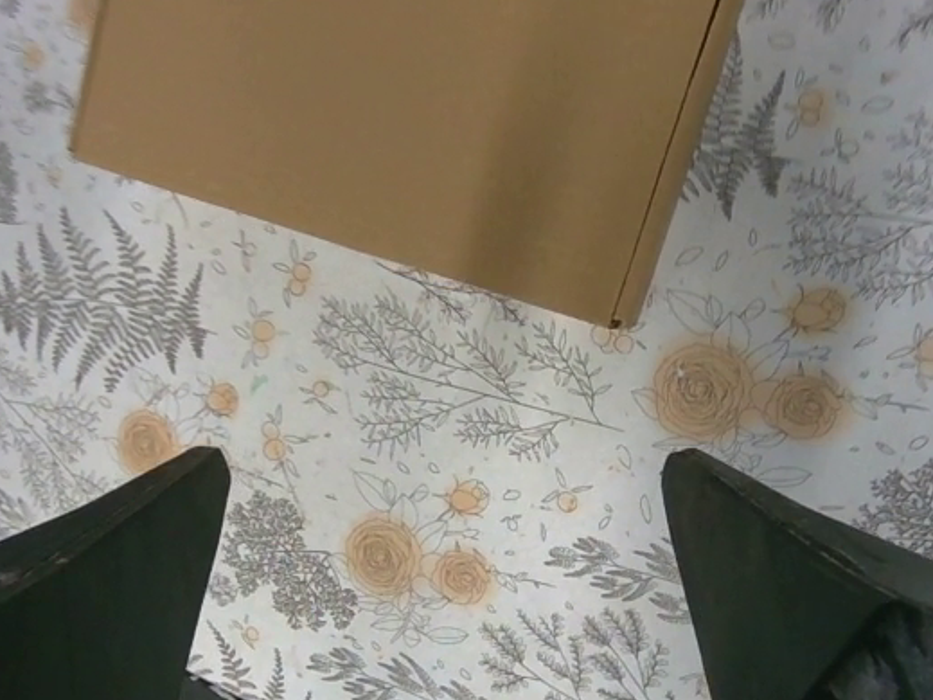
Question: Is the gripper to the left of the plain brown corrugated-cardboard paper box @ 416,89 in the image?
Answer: no

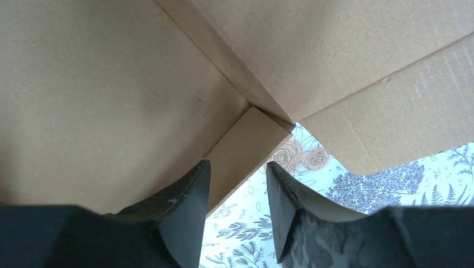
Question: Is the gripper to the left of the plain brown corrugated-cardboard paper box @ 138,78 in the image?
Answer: no

